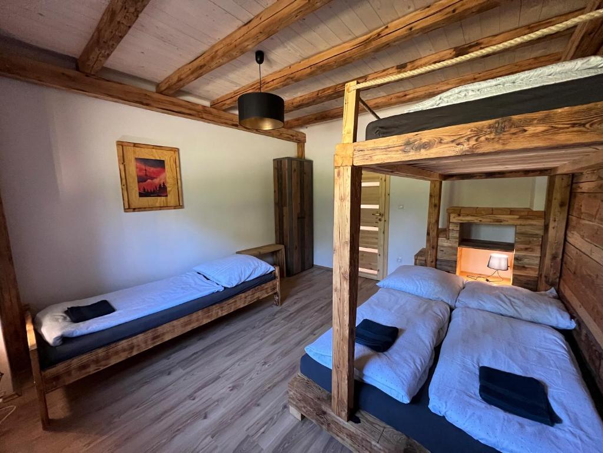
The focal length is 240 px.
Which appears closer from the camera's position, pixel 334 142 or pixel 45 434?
pixel 45 434

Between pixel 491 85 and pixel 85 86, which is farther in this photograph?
pixel 85 86

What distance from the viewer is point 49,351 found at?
1.66m

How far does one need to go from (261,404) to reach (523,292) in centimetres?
240

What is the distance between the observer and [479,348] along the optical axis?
1572 mm

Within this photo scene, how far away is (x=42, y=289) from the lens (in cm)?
224

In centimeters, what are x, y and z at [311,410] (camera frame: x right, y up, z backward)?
(6, -117, -154)

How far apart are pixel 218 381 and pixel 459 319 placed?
2.00m

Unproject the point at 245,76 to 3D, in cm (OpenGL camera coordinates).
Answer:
(-61, 164, -267)

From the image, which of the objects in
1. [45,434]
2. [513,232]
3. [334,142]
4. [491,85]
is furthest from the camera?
[334,142]

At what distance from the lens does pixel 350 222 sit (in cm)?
120

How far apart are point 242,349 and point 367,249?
2.66 metres

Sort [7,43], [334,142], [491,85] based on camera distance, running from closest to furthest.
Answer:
[491,85]
[7,43]
[334,142]

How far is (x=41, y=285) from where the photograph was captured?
2230mm

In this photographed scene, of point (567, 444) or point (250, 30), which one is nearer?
point (567, 444)

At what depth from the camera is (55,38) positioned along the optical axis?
1.91m

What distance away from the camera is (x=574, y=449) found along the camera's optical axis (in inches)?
38.7

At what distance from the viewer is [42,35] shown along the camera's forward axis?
188 cm

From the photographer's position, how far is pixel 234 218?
3.78 meters

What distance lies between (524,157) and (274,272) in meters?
2.65

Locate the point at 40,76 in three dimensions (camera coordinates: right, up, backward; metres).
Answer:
(-2.18, 1.25, -2.03)

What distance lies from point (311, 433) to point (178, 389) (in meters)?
1.09

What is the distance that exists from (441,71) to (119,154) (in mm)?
3495
